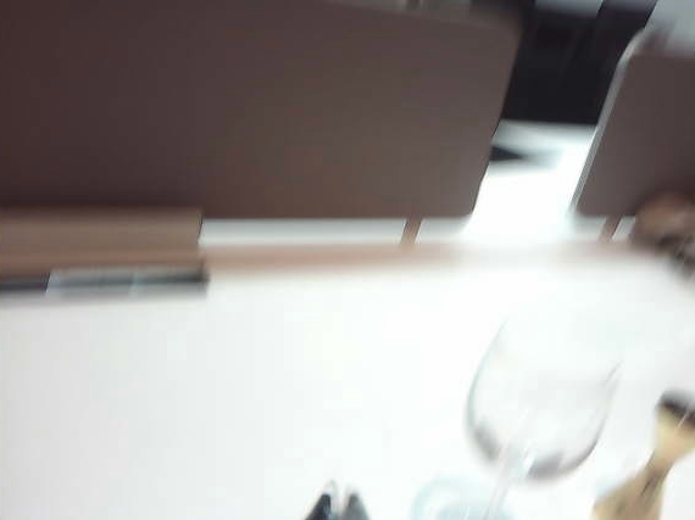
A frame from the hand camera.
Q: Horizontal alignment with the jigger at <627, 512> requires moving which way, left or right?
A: The jigger at <627, 512>? right.
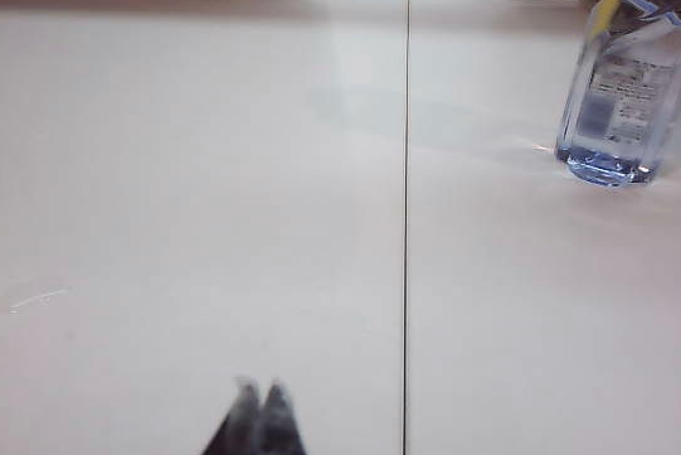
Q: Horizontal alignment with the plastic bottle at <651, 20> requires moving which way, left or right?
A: The plastic bottle at <651, 20>? right.
